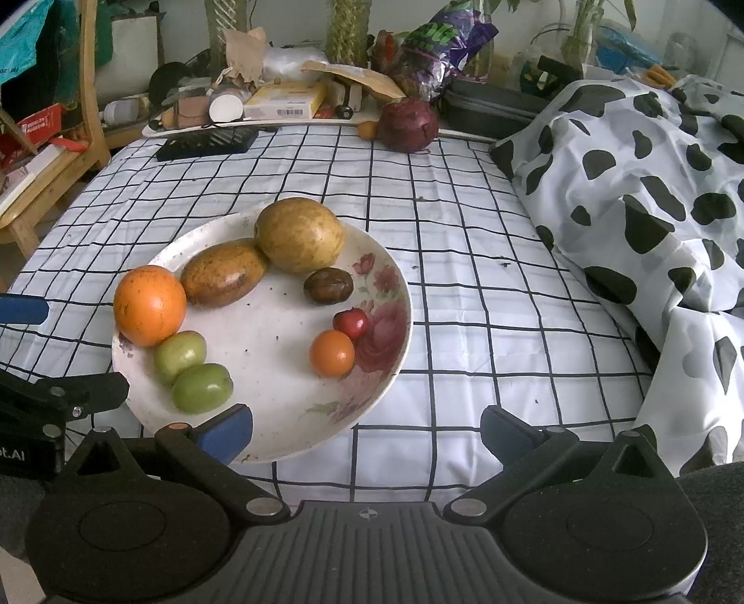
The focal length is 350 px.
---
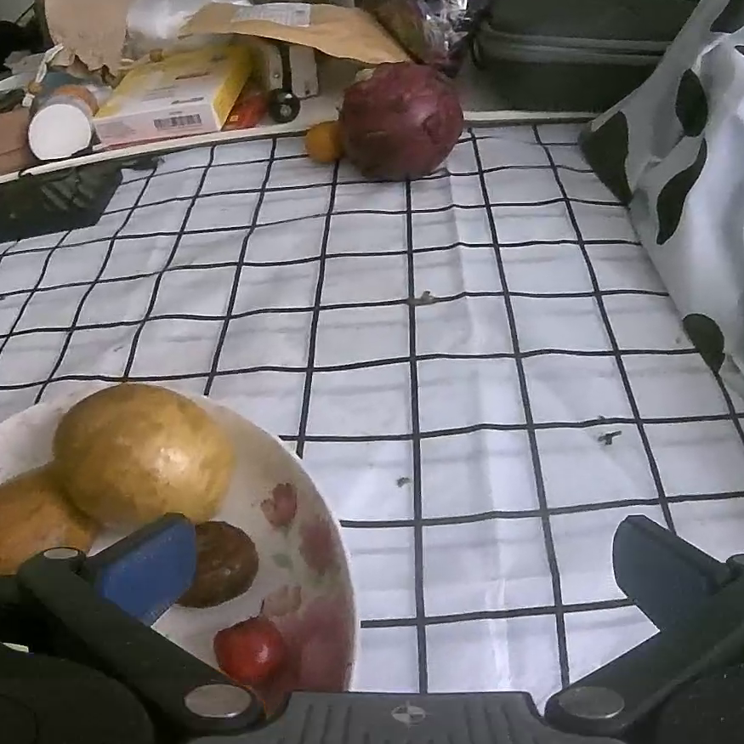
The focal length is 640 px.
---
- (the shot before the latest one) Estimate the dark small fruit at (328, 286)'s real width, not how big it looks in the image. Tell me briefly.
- Around 3.4 centimetres across.
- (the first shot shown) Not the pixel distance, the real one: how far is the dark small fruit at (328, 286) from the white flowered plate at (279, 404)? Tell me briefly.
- 8.4 centimetres or so.
